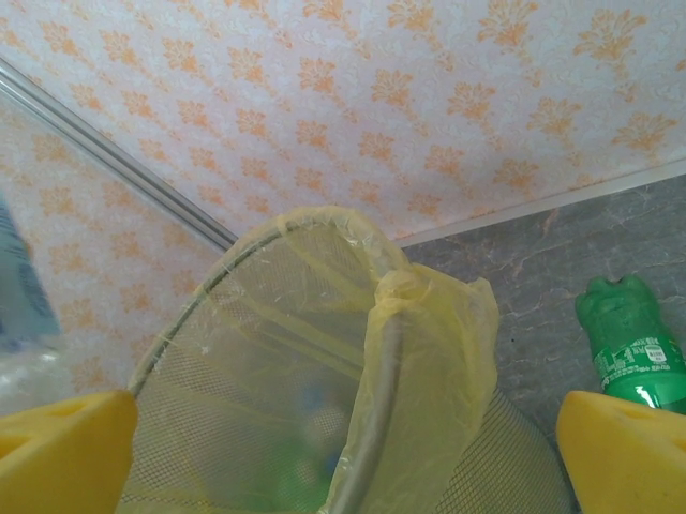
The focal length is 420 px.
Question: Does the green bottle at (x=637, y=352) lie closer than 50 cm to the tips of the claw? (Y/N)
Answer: Y

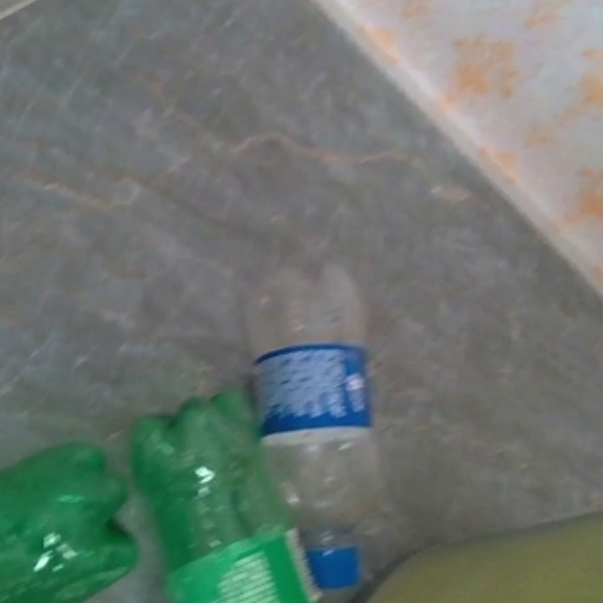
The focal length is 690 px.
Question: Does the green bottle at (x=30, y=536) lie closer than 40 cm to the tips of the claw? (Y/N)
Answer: Y

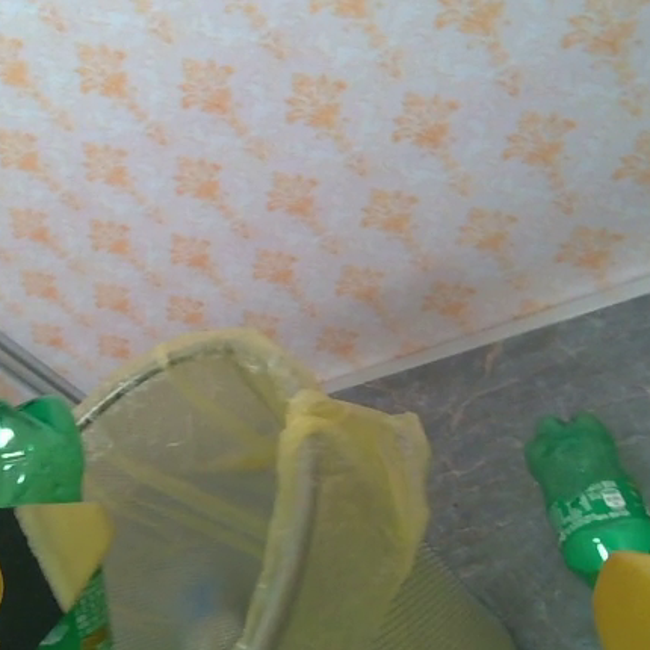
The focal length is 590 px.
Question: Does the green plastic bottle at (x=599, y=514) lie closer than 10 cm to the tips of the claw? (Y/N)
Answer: N

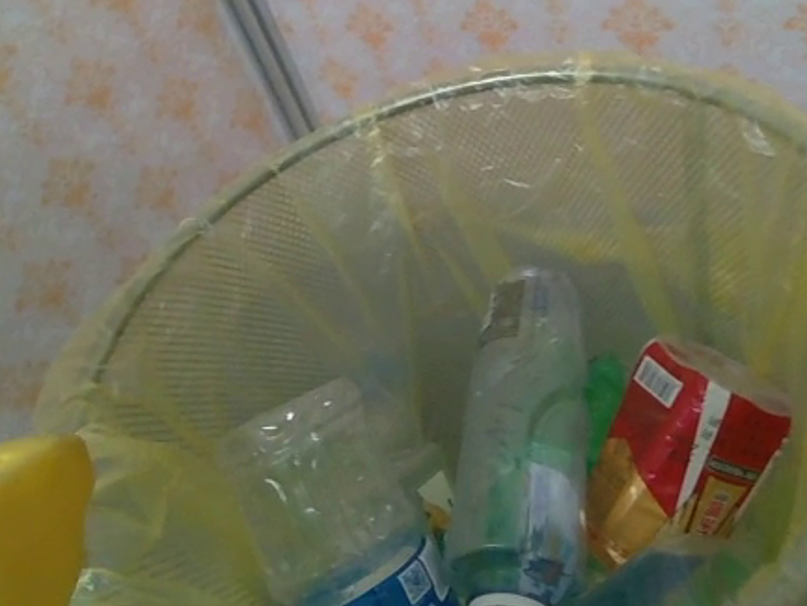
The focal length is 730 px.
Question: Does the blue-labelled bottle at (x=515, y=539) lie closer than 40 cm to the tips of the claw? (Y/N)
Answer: Y

